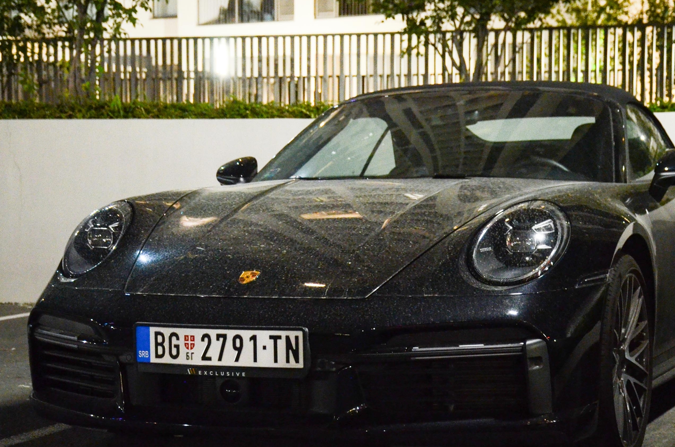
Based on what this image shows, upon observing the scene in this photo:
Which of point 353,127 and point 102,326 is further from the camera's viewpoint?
point 353,127

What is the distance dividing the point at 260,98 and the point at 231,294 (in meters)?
7.98

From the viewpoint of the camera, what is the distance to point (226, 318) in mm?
3392

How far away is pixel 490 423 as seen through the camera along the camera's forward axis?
130 inches

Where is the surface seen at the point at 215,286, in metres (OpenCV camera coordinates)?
(-0.35, 0.18, 3.51)

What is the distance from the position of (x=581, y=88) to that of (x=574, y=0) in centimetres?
879

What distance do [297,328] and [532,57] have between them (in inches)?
308

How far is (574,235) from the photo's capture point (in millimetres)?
3538

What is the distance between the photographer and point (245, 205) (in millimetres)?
4080

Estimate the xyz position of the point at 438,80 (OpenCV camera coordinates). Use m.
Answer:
(0.98, -1.39, 11.92)

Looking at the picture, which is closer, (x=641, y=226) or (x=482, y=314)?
(x=482, y=314)

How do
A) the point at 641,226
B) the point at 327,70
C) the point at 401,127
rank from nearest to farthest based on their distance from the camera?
the point at 641,226
the point at 401,127
the point at 327,70

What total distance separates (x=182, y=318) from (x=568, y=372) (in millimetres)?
1083

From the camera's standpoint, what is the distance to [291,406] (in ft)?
11.0

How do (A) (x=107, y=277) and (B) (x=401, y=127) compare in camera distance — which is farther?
(B) (x=401, y=127)

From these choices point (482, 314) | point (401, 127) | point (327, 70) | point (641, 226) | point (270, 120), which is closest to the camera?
point (482, 314)

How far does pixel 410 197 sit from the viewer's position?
3.94 m

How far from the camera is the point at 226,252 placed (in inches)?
145

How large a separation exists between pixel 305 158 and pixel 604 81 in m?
5.90

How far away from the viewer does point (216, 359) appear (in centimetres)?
338

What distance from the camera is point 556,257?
346 cm

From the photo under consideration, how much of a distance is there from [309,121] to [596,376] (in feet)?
19.1

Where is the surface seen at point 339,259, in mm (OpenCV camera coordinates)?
(7, 104, 3518)
